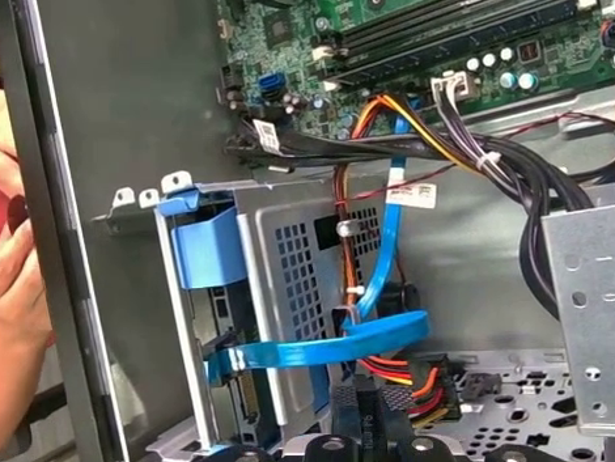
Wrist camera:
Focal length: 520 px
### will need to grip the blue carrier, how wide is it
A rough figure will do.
0.03 metres.

